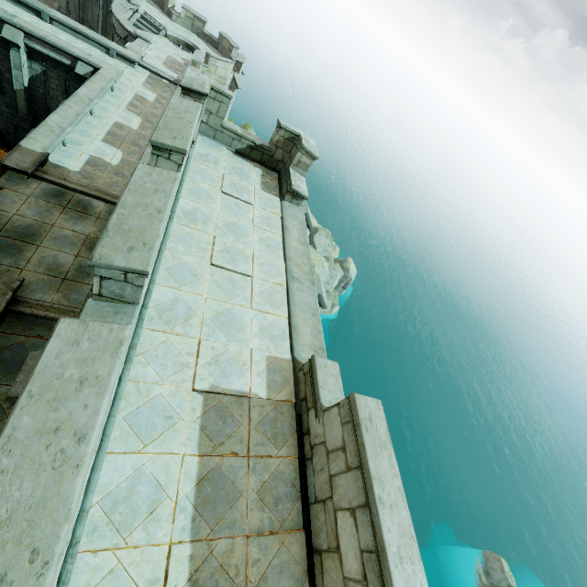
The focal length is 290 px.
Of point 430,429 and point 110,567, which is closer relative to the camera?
point 110,567

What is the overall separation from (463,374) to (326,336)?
36.8 m

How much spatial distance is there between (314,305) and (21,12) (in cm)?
2425

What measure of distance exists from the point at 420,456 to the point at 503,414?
2099 cm

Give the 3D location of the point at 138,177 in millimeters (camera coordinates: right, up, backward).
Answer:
(-2377, 1774, -4488)

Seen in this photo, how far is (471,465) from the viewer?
4972 centimetres

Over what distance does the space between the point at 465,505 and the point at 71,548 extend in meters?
58.0

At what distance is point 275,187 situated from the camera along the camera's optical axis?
915 centimetres

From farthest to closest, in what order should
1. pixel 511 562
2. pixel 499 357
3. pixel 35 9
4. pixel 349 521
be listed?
1. pixel 499 357
2. pixel 511 562
3. pixel 35 9
4. pixel 349 521

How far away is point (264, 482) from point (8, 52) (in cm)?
2379

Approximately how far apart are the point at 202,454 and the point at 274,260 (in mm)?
4347

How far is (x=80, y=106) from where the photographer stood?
1329 cm

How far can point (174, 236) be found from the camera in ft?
19.4

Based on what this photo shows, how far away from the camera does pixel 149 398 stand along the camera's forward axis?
399 cm

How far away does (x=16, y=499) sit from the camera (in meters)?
2.03

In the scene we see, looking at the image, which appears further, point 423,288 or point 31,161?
point 423,288

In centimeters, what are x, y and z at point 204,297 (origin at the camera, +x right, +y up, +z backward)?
(-163, -8, -542)

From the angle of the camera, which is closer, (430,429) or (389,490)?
(389,490)

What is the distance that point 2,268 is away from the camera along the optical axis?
8250mm

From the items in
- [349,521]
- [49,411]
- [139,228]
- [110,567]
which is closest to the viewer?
[49,411]

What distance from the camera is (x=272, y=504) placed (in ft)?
13.2

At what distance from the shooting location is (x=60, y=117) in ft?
40.3

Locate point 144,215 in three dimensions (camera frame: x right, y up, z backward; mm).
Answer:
(-2053, 1068, -4043)
